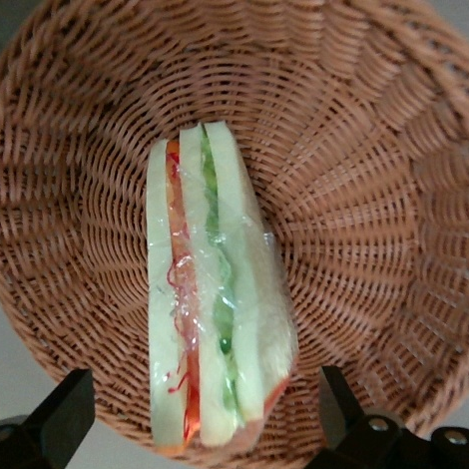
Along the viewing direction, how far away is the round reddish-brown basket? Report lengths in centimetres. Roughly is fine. 20 cm
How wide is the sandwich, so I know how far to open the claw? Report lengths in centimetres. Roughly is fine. 6 cm
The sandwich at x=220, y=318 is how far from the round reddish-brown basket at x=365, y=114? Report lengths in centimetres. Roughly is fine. 13 cm
